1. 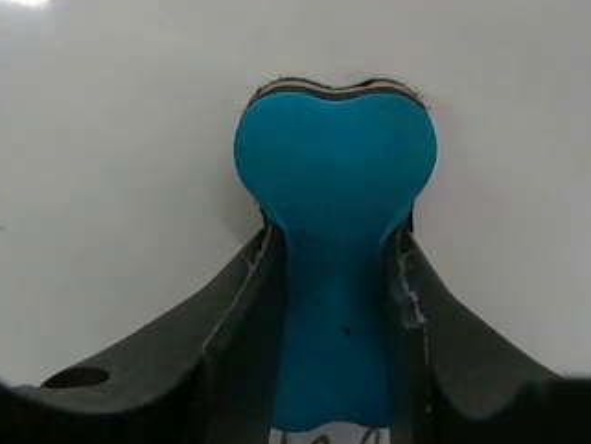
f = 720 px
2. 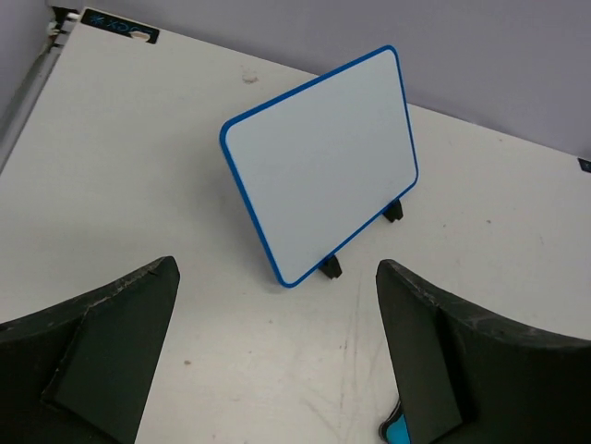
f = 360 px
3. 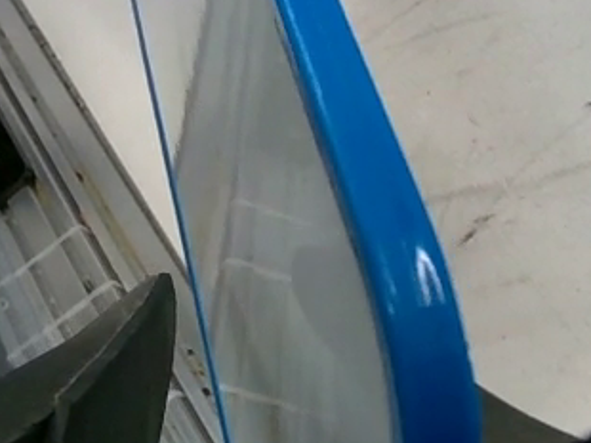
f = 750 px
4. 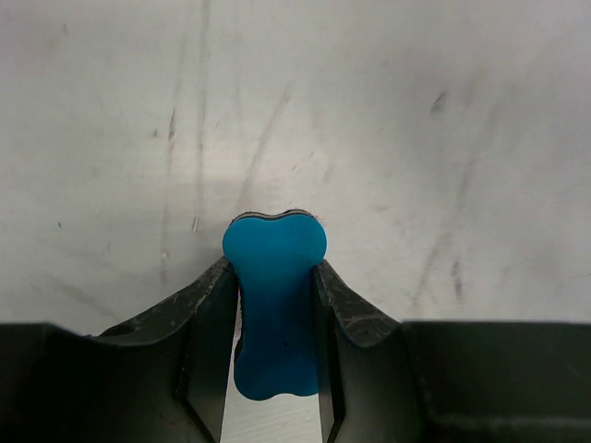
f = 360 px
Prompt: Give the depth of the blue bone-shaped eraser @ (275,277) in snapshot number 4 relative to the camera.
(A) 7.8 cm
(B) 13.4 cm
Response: (B)

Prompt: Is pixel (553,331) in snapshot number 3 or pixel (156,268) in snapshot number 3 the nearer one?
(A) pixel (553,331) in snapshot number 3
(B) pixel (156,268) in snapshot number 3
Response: (A)

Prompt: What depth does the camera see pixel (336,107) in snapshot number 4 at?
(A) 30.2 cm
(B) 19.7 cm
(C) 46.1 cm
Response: (B)

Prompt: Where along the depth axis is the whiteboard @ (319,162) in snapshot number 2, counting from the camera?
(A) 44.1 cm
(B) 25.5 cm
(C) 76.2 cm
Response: (A)

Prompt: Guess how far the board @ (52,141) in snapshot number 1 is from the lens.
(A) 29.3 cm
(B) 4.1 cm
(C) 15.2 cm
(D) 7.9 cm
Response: (C)

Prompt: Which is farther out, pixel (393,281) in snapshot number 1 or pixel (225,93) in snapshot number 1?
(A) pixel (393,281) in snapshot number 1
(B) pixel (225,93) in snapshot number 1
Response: (B)

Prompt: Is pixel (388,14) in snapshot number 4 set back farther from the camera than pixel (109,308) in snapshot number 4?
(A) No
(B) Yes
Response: (B)

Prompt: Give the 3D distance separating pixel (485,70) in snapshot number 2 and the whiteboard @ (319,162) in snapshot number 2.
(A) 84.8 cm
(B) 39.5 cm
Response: (B)

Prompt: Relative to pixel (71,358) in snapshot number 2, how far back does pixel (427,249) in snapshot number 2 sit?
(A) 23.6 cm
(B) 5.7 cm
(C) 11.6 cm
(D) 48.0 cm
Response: (D)

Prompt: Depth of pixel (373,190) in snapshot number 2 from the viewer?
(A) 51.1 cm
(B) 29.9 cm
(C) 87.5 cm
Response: (A)

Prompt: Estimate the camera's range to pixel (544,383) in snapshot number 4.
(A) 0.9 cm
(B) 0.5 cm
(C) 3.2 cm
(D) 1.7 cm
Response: (C)

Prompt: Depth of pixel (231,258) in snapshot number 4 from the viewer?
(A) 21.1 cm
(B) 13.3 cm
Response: (B)

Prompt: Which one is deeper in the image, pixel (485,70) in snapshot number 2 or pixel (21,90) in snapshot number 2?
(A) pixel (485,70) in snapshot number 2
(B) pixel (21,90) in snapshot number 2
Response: (A)

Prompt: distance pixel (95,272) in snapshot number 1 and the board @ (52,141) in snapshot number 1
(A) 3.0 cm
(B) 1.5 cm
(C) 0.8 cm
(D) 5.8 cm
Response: (A)

